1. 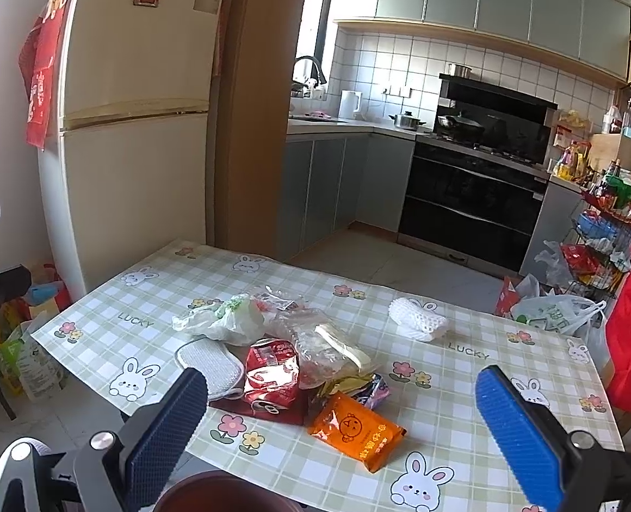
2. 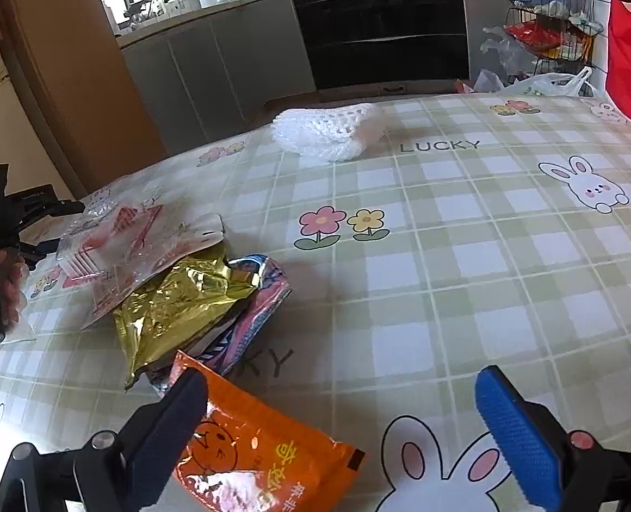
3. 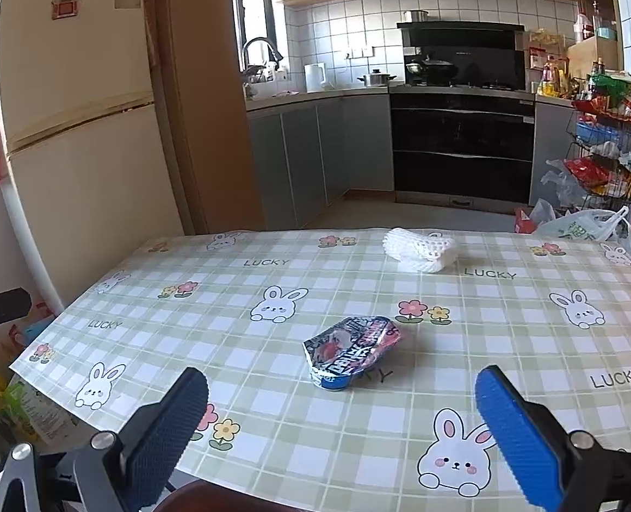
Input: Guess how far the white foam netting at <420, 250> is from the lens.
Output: Around 53.5 centimeters
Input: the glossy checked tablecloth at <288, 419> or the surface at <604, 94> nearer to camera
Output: The glossy checked tablecloth at <288, 419>
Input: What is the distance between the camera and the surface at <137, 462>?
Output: Around 6.4 centimeters
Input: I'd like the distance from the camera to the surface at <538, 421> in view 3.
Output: Around 6.8 centimeters
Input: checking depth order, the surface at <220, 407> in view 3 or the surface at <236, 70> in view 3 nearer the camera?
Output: The surface at <220, 407> in view 3
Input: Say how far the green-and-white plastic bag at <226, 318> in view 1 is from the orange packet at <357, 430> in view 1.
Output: Around 25.9 centimeters
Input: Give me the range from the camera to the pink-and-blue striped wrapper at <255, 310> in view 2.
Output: Around 20.2 centimeters
